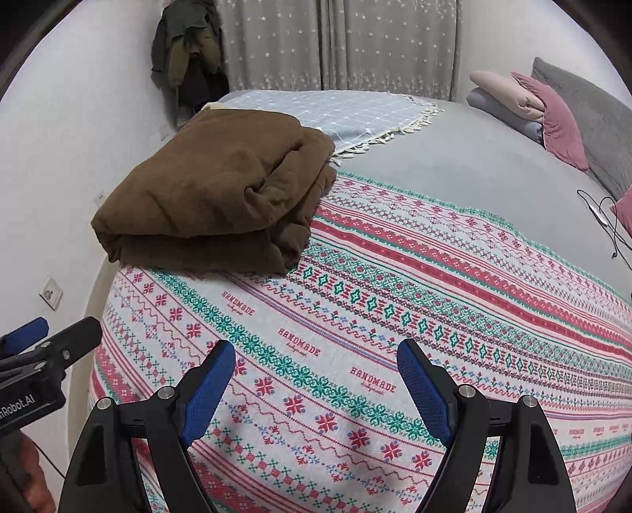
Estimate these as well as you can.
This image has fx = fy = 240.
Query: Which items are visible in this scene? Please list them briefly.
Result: Bed, blankets, pillows, curtains, hanging clothes, wall socket, cables, gripper jaws
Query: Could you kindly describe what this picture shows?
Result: The picture shows a bedroom in which a folded brown textile rests on a bed with a colourful patterned cover, while black gripper jaws with blue pads appear in the foreground.
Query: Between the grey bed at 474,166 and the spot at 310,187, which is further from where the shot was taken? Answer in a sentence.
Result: The grey bed at 474,166, it's more distant.
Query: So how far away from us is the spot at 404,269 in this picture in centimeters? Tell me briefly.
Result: About 23.8 centimetres from the camera.
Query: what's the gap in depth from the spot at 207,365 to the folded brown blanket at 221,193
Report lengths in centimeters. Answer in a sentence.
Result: That's about 9.8 centimetres.
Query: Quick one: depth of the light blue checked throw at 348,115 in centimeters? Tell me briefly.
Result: 54.7 centimetres.
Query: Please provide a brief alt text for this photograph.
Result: Robotic gripper jaws are positioned in front of a bed covered with folded and patterned textiles.
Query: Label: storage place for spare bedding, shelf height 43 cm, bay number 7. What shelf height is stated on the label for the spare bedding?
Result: The stated shelf height is 43 cm.
